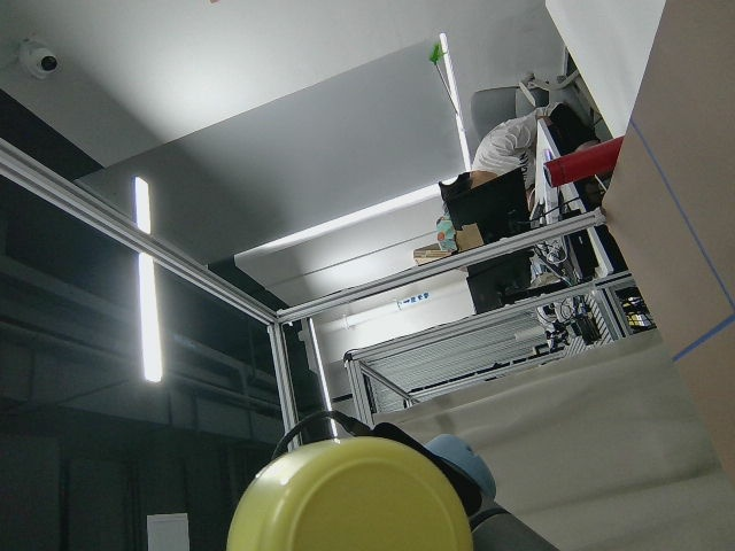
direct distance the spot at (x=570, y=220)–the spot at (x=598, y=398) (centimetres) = 71
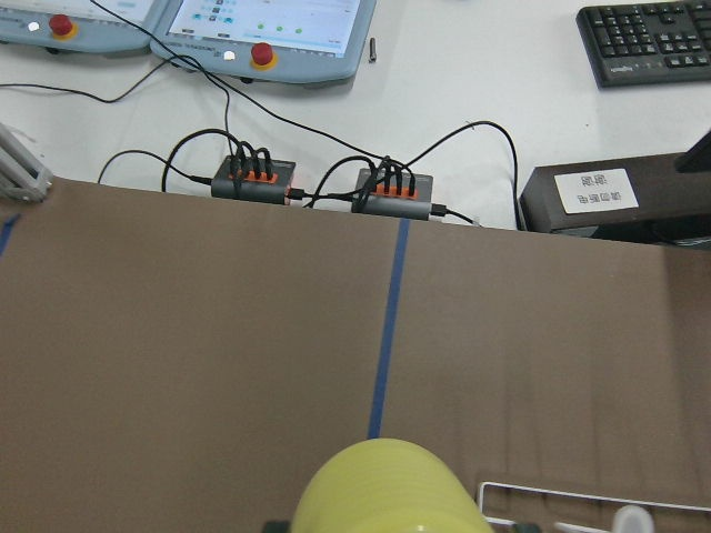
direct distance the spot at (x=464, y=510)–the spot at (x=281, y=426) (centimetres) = 32
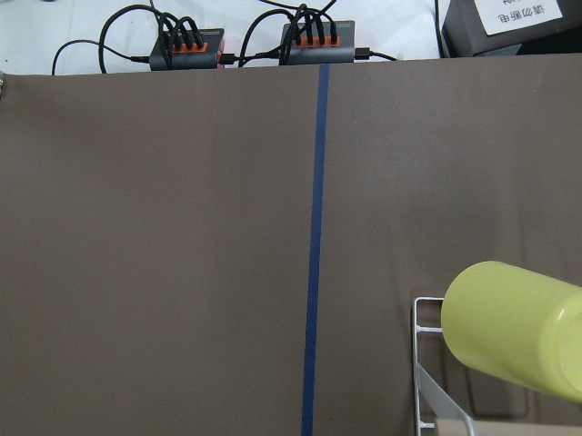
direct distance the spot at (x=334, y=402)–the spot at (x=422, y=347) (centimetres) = 9
